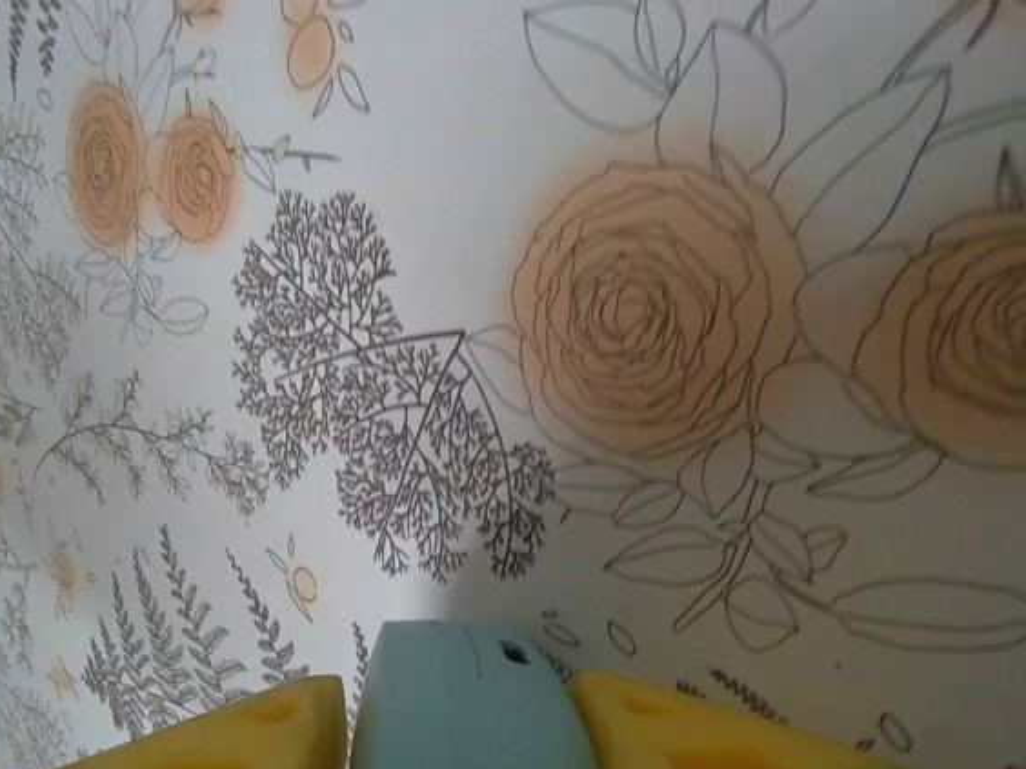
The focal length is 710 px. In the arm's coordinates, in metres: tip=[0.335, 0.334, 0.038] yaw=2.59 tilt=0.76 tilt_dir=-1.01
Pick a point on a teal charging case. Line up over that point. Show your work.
Teal charging case: pixel (473, 764)
Spot straight below the gripper: (554, 646)
Error right in the picture ≈ 0.013 m (measured parallel to the ground, though from here the point appears left of the landing spot)
Error up in the picture ≈ 0.004 m
Picture right, in the arm's axes = (cos(yaw), sin(yaw)) = (cos(2.59), sin(2.59)) = (-0.852, 0.524)
Picture up, in the arm's axes = (-sin(yaw), cos(yaw)) = (-0.524, -0.852)
Move = error right · picture right + error up · picture up = 0.013 · (-0.852, 0.524) + 0.004 · (-0.524, -0.852) = (-0.013, 0.003) m
New position = tip + move = (0.335, 0.334) + (-0.013, 0.003) = (0.322, 0.337) m
Length of the move = √((-0.013)² + 0.003²) = 0.013 m
Lined up already (within 0.02 m)? 0.013 < 0.02, so yes
